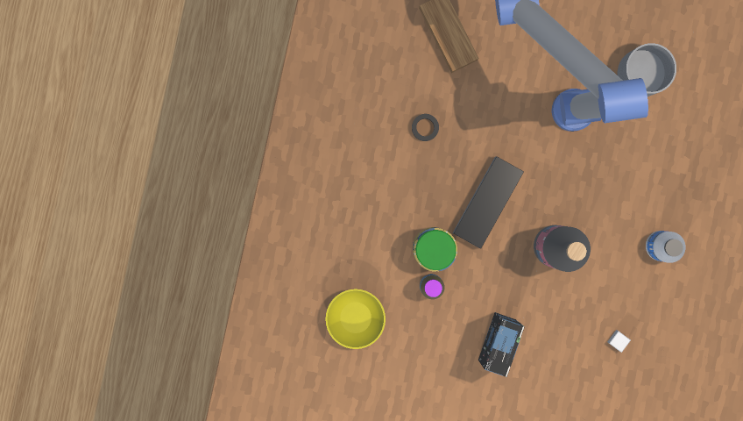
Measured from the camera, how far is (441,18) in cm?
272.0

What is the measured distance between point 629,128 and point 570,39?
501 millimetres

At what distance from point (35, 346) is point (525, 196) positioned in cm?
122.5

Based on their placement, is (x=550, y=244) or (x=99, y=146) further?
(x=99, y=146)

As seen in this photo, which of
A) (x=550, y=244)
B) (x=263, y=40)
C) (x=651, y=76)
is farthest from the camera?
(x=263, y=40)

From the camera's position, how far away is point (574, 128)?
2726mm

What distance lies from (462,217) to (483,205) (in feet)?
0.146

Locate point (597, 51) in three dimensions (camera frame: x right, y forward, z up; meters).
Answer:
(0.407, 2.760, 0.286)

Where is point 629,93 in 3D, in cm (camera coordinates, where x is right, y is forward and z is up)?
(36.9, 219.4, 16.7)

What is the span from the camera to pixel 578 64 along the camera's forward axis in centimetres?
226.7

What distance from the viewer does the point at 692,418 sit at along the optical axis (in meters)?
2.763

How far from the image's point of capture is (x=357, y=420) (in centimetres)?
276.3

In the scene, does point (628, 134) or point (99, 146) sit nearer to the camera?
point (628, 134)

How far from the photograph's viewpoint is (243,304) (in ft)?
9.063

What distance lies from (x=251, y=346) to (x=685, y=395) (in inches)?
30.98

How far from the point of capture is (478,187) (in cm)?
273.7

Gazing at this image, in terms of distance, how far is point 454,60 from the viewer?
107.10 inches
